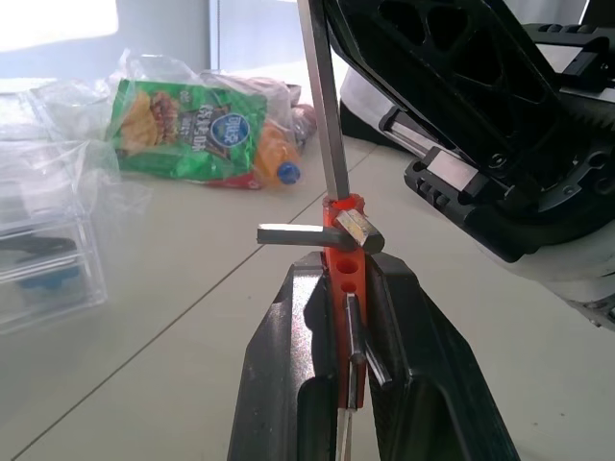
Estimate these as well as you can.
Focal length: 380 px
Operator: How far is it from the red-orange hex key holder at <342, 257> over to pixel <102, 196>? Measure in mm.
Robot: 240 millimetres
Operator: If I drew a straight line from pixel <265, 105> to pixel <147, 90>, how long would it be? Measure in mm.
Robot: 155 millimetres
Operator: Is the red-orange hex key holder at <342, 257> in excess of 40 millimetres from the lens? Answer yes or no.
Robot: yes
